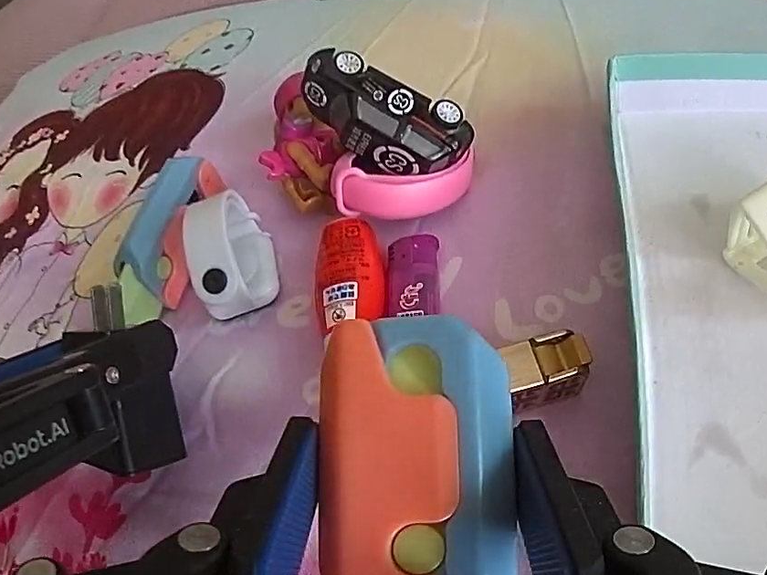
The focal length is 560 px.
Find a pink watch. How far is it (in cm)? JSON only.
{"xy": [365, 195], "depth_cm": 21.4}
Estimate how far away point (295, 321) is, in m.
0.22
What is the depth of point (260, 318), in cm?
22.8
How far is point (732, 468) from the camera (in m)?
0.14
